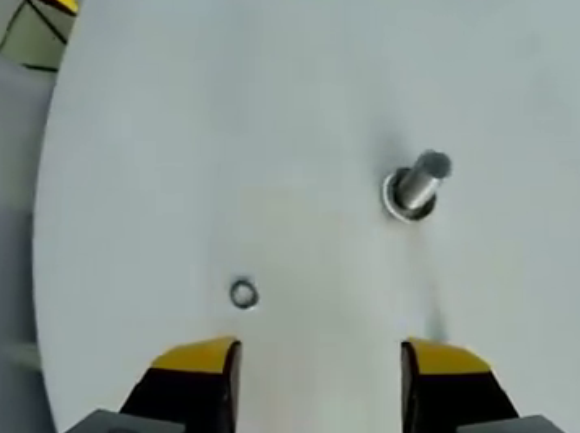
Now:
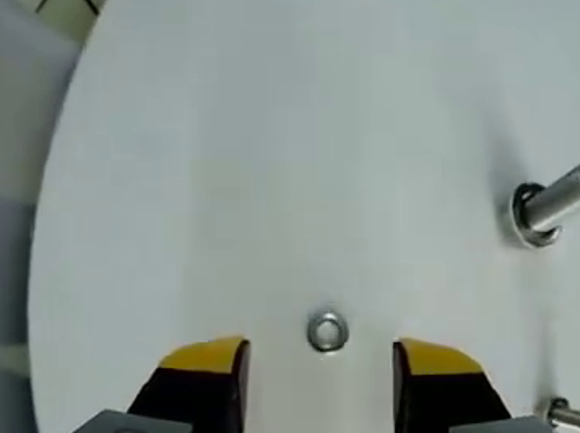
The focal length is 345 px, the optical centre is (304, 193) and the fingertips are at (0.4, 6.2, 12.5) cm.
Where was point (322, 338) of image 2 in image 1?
[241, 298]
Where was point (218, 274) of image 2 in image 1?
[169, 260]
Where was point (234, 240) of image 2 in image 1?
[178, 234]
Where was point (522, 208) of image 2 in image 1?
[395, 190]
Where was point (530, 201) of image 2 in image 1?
[401, 184]
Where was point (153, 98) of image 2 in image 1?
[113, 122]
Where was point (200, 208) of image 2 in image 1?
[154, 211]
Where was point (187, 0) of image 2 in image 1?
[134, 35]
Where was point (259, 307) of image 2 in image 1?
[202, 285]
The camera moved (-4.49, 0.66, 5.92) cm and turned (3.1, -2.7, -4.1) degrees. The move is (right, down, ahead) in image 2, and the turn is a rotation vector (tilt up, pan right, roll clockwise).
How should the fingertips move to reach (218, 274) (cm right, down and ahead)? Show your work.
Same point in image 1: (169, 260)
Lens distortion: too large to triangulate
Estimated depth ≈ 16.2 cm
Right of the camera ≈ -4.2 cm
Down from the camera ≈ 4.0 cm
From the fingertips = (right, down, depth) − fingertips = (-4.2, 4.0, 16.2) − (0.4, 6.2, 12.5) = (-4.6, -2.2, 3.7) cm
Between the fingers? no
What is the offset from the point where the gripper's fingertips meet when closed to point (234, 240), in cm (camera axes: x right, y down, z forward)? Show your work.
Same point in image 1: (178, 234)
Lens distortion: too large to triangulate
Estimated depth ≈ 16.8 cm
Right of the camera = (x − centre x) × depth / focal length = (234 − 304) × 16.8 / 345 = -3.4 cm
Down from the camera = (y − centre y) × depth / focal length = (240 − 193) × 16.8 / 345 = 2.3 cm
From the fingertips = (right, down, depth) − fingertips = (-3.4, 2.3, 16.8) − (0.4, 6.2, 12.5) = (-3.8, -3.9, 4.3) cm
Between the fingers? no
